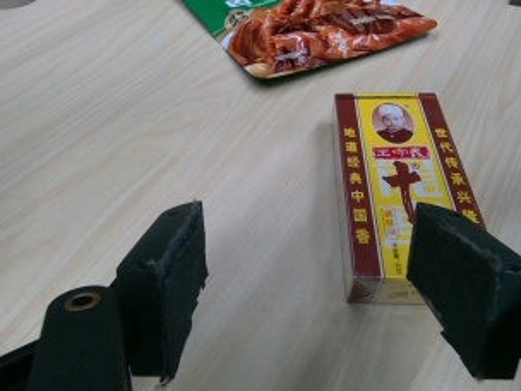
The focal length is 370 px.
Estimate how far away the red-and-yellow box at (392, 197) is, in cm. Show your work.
Physical span ≈ 6.0 cm
Endpoints: (340, 201), (472, 192)
Apparent span = √((472 − 340)² + (201 − 192)²) = 132 px
Depth = focal length × physical span / apparent span = 370 × 6.0 / 132 = 16.8 cm
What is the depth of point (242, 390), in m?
0.143
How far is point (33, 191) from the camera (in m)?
0.209
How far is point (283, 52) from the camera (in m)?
0.271
